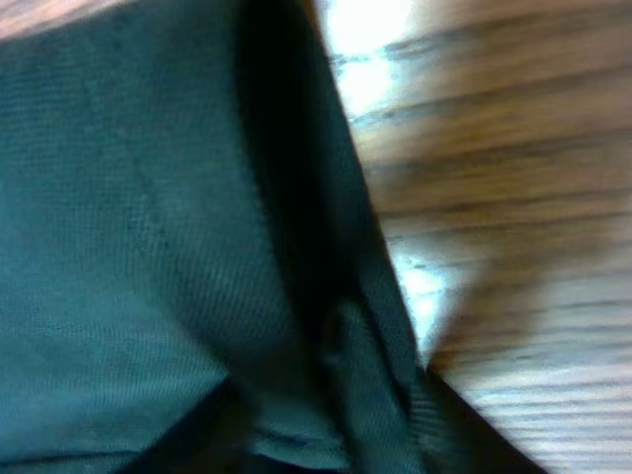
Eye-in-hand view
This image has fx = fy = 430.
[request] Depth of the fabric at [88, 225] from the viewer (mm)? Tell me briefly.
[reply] About 83 mm from the camera.
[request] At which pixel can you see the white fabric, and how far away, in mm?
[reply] This photo doesn't show any white fabric.
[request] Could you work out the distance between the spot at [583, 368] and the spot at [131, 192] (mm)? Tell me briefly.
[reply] ~93 mm
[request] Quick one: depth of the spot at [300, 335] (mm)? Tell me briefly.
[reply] Roughly 83 mm.
